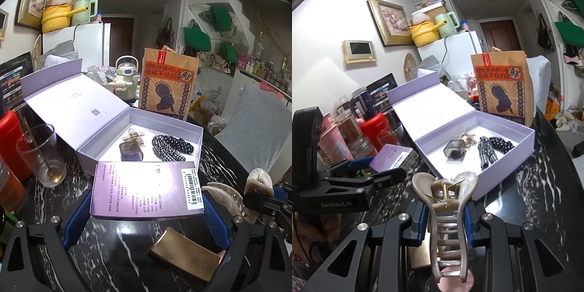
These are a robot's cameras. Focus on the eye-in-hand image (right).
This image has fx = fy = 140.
Q: Pick the nearer of the pearly hair clip at (447,216) and pixel (364,101).
(A) the pearly hair clip at (447,216)
(B) pixel (364,101)
A: A
Q: Pick the nearer of the smoky clip at (454,151) and pixel (425,69).
(A) pixel (425,69)
(B) the smoky clip at (454,151)
A: B
Q: Pick the nearer of pixel (494,52) and pixel (480,65).
(A) pixel (480,65)
(B) pixel (494,52)
A: B
Q: Pick the nearer of the checked scrunchie at (490,149) and pixel (340,201).
(A) pixel (340,201)
(B) the checked scrunchie at (490,149)
A: A
Q: Pick the nearer of pixel (402,79) and pixel (440,202).
(A) pixel (440,202)
(B) pixel (402,79)
A: A
Q: Next, the distance between the smoky clip at (454,151) and the checked scrunchie at (490,149).
(A) 19.4 cm
(B) 8.9 cm
(C) 4.1 cm
(D) 1.9 cm
A: B
Q: What is the direct line distance between the pearly hair clip at (447,216) and pixel (480,65)?
(A) 66.2 cm
(B) 37.1 cm
A: B
